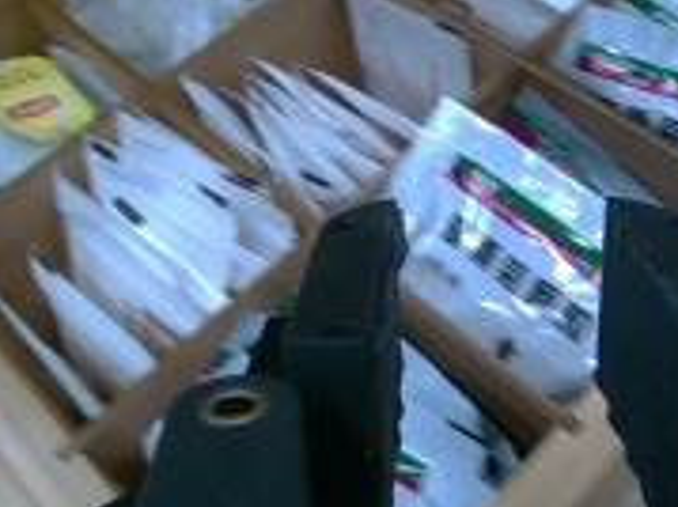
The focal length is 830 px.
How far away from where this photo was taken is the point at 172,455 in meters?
0.065

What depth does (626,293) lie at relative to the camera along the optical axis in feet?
0.288

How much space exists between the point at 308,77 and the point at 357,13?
29 mm

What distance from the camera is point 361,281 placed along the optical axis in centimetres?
8.3

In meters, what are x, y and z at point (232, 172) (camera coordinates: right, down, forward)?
(-0.025, -0.020, 0.200)

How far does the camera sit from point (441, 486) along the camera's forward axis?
0.160 meters

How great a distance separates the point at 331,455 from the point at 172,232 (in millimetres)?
133

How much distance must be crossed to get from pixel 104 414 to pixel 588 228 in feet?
0.350

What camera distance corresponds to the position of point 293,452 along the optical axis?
2.54 inches

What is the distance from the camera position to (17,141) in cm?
23.3

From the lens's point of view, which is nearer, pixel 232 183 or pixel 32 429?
pixel 32 429

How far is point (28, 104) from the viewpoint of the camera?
0.243m

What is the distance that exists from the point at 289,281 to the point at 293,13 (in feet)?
0.305

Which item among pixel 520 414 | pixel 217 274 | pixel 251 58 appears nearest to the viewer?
pixel 520 414

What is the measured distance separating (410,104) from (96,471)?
14.0 cm

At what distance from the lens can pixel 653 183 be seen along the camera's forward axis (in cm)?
19.7

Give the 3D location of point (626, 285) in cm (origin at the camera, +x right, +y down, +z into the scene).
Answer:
(3.2, 0.4, 8.8)

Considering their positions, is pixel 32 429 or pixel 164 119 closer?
pixel 32 429

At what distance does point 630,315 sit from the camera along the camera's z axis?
0.086 metres

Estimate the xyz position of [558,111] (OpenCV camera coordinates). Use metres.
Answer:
(0.057, -0.037, 0.206)

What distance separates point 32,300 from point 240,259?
0.066 m

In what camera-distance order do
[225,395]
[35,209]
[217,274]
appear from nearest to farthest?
[225,395]
[217,274]
[35,209]

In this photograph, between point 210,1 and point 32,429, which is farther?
point 210,1
